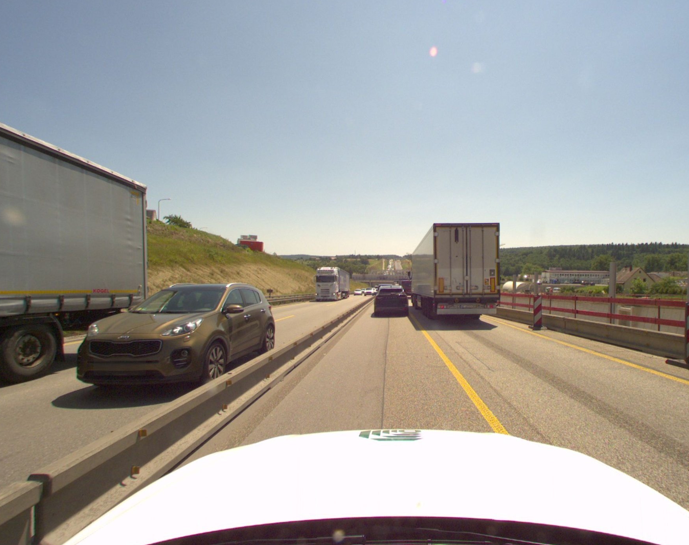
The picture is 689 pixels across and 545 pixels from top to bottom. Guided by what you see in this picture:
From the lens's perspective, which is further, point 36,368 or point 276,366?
point 36,368

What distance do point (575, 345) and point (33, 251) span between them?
11.3 meters

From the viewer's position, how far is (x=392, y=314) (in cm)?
2087

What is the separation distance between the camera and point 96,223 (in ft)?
27.3

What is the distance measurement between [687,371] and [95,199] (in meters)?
11.6

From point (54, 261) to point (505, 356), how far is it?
8.68m

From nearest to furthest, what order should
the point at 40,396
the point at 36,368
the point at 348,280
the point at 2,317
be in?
the point at 40,396 < the point at 2,317 < the point at 36,368 < the point at 348,280

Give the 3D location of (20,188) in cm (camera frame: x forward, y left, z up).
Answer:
(675, 512, 131)

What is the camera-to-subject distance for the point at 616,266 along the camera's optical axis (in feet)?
57.3

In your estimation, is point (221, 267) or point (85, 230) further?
point (221, 267)

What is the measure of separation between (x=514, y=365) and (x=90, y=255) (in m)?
8.50

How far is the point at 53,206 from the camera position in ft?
23.9

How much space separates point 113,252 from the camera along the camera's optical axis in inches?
345

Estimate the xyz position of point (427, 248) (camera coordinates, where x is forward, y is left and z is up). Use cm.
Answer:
(1719, -389, 108)

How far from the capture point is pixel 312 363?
25.4 feet

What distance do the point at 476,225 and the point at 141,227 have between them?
1086cm

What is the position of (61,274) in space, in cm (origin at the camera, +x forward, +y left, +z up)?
(745, 503, -4)

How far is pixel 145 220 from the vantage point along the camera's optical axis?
32.5ft

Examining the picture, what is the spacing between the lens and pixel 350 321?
1667 cm

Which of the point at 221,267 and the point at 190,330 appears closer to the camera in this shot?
the point at 190,330

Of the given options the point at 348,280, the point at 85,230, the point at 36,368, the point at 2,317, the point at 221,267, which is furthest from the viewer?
the point at 348,280

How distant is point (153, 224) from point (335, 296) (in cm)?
3531

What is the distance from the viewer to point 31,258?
6.85m
